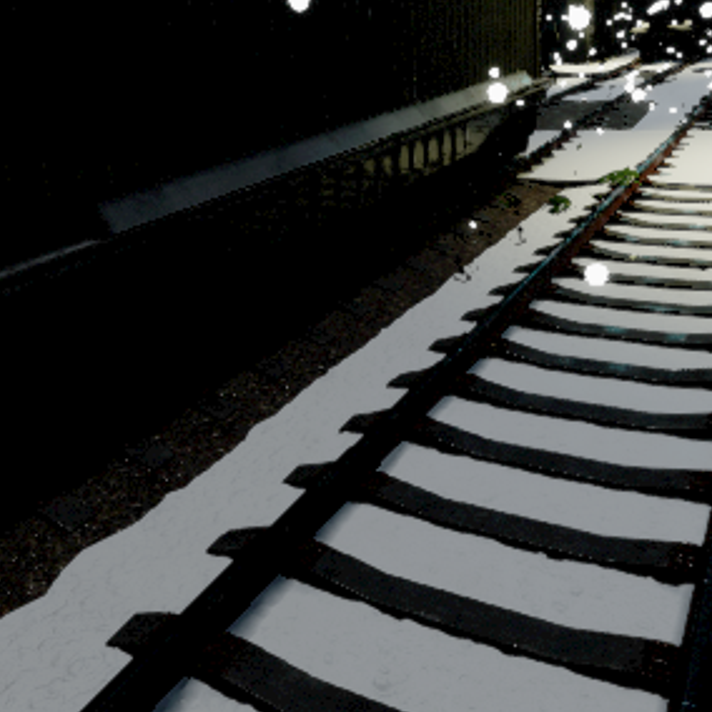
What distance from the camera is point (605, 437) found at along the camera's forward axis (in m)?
5.53

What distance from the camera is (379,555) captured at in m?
4.54

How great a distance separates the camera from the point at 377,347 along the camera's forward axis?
295 inches

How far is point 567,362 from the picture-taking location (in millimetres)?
6563

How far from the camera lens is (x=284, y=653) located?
12.9 ft

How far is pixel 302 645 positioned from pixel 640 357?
13.1 ft

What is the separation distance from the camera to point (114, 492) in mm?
5434

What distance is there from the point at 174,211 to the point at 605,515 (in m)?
3.68

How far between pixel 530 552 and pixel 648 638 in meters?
0.78

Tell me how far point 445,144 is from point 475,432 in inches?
238

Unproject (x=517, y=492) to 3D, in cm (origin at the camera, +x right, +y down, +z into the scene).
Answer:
(99, 81, 501)

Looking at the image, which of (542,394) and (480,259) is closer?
(542,394)

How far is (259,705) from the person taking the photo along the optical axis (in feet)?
11.9

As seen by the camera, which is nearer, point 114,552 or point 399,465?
point 114,552

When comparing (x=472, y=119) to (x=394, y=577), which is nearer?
(x=394, y=577)

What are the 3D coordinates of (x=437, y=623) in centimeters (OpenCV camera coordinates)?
(39, 126, 399)

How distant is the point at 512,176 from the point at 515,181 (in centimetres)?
31

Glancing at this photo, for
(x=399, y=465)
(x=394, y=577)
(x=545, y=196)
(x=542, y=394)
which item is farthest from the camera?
(x=545, y=196)

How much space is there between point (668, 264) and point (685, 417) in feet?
12.3

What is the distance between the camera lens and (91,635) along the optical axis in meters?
4.18

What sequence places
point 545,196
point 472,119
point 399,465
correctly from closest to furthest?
point 399,465 < point 472,119 < point 545,196

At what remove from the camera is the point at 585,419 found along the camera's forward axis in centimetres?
573

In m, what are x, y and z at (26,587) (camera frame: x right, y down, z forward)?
(-1.86, 1.28, 4.65)
